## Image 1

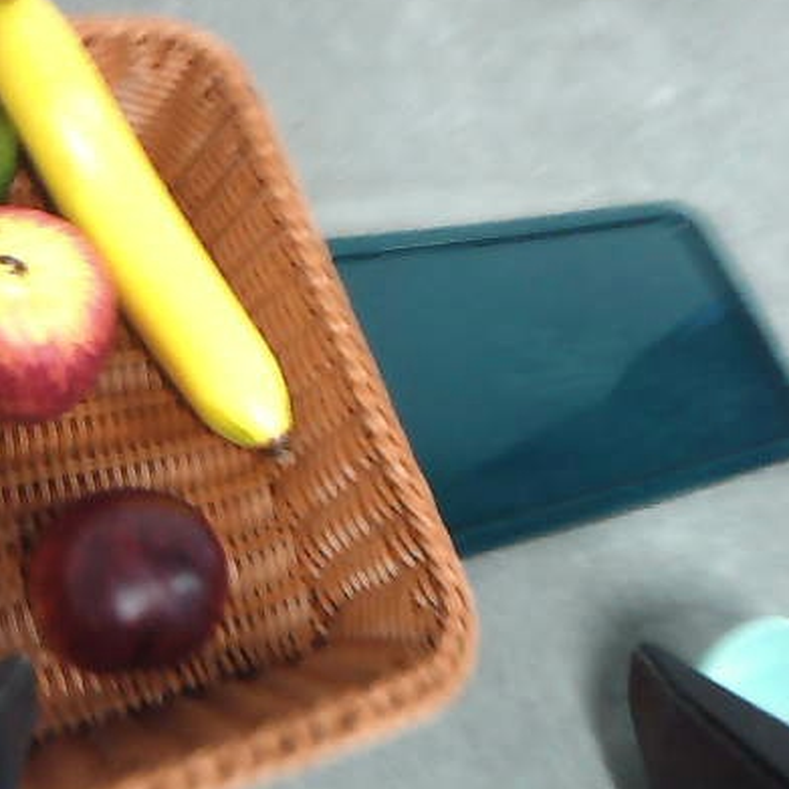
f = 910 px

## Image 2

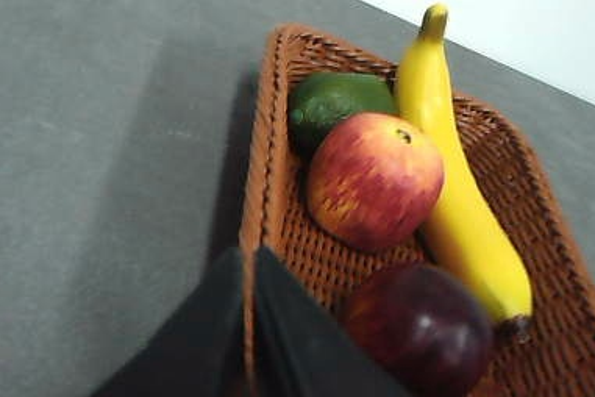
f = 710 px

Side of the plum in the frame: right.
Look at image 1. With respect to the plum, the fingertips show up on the right side of the frame.
